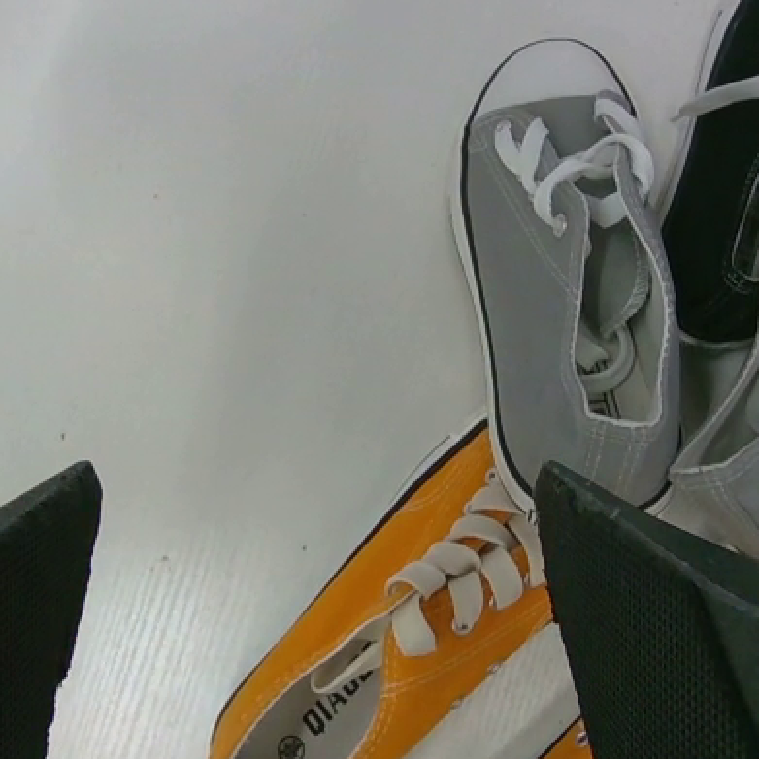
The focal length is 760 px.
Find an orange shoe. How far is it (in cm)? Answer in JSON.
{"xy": [400, 635], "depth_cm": 26.9}
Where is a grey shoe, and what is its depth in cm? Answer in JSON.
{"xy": [556, 231], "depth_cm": 28.8}
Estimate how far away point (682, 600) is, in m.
0.088
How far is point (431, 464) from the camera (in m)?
0.332
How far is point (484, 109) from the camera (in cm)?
36.7
